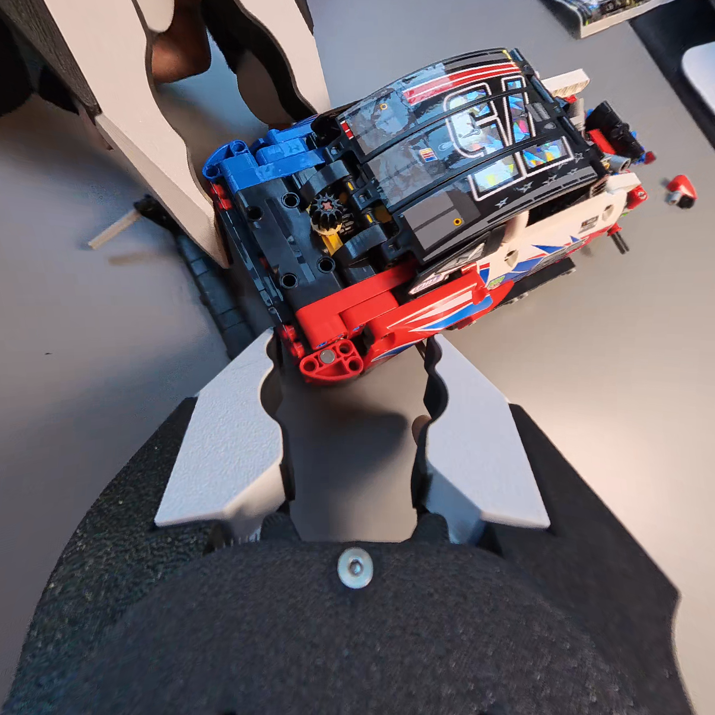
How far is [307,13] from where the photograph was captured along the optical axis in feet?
0.432

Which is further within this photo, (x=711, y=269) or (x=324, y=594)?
(x=711, y=269)

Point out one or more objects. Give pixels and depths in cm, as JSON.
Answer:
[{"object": "black lego strip", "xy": [216, 286], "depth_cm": 15.4}, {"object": "tan axle", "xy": [112, 232], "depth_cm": 15.3}, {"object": "booklet", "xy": [603, 15], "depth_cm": 24.9}]

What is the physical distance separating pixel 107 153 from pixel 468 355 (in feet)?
0.765

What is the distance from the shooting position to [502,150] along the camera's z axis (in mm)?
116

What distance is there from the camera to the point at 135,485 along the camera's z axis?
0.066 metres

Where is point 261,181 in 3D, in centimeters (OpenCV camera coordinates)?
(-4.0, -7.3, 12.5)

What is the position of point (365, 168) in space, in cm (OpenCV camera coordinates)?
(0.3, -7.5, 11.8)

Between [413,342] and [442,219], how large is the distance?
0.160ft

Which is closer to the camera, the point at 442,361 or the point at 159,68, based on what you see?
the point at 442,361

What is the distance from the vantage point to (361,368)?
0.120 meters

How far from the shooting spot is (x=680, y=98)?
250 millimetres

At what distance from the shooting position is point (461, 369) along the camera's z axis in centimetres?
10.4

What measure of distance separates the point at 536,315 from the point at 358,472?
142mm

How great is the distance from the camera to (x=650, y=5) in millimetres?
268

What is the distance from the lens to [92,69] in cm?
9.9

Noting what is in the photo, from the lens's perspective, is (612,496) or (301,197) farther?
(612,496)

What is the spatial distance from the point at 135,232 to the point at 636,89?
1.266ft
